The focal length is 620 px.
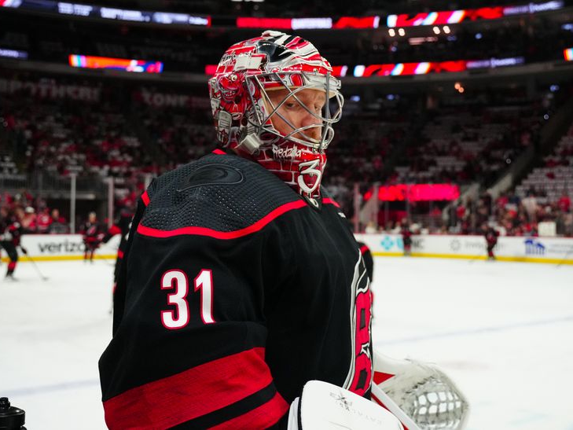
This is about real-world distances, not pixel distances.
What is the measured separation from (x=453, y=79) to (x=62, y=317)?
2315cm

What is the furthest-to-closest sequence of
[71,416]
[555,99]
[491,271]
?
[555,99] > [491,271] > [71,416]

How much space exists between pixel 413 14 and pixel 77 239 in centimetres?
1788

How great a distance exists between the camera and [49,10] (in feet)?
81.7

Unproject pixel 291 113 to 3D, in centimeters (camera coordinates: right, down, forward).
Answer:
(1, -22, 137)

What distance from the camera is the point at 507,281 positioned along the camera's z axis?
1162 cm

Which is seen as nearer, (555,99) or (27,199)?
(27,199)

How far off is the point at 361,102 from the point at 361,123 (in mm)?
1622

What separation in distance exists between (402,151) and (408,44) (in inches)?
214

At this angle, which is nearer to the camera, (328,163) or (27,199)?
(27,199)

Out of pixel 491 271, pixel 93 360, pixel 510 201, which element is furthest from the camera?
pixel 510 201

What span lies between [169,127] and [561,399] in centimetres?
2637

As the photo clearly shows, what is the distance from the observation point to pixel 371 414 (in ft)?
3.31

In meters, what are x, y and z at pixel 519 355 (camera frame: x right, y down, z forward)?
(1.98, 1.20, 5.32)

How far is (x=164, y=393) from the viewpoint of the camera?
96 centimetres

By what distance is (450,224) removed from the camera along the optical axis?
59.6ft

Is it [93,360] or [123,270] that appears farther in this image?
[93,360]

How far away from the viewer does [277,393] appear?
104 cm

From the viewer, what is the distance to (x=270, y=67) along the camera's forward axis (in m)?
1.32

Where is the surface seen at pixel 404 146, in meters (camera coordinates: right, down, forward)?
(5.47, -3.18, 28.86)

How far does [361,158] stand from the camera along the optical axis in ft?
92.2

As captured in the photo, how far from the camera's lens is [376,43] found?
30.9m

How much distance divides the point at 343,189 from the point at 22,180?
9150 mm
